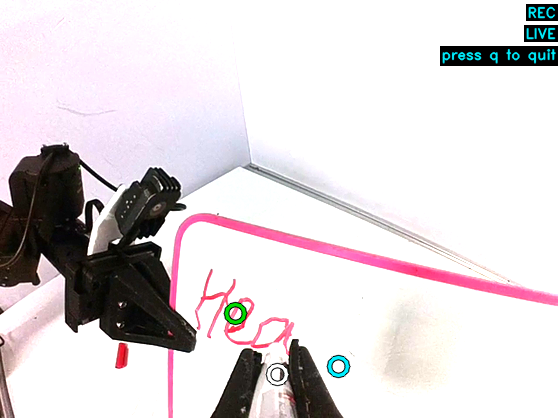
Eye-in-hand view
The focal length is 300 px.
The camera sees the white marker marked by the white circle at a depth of 3 inches.
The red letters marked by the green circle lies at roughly 8 inches from the camera.
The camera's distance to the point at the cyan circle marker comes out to 6 inches.
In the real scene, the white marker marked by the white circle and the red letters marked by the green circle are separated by 5 inches, point to point.
